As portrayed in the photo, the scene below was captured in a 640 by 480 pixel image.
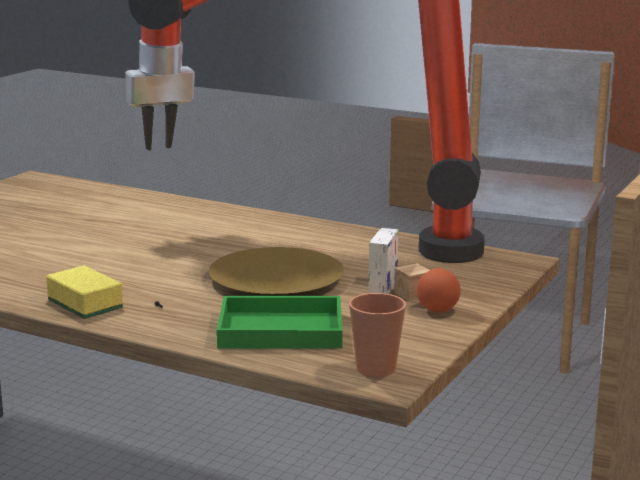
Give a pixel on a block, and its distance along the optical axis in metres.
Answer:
[408,280], 1.806 metres

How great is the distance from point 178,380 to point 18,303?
147.8 centimetres

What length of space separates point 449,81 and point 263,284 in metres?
0.45

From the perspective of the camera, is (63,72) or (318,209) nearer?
(318,209)

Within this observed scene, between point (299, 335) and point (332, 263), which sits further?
point (332, 263)

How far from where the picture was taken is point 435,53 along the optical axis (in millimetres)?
1896

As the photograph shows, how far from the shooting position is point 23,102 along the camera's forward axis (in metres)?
6.74

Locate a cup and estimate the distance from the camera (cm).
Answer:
[376, 332], 152.6 cm

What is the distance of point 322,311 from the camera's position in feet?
5.77

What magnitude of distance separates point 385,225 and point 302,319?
286.4cm

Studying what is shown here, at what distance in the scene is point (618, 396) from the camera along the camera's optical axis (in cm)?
133.3

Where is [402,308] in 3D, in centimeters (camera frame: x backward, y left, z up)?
(-153.3, -10.9, -9.0)

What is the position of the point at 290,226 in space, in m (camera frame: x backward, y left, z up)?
(-2.169, 0.055, 0.025)

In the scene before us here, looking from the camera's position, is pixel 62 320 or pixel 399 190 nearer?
pixel 62 320

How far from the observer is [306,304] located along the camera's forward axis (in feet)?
5.76

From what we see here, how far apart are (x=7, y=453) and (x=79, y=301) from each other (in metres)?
1.26

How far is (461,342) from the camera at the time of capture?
166.4 cm

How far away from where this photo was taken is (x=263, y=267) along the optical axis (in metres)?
1.95

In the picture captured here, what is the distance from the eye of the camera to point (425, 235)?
79.18 inches
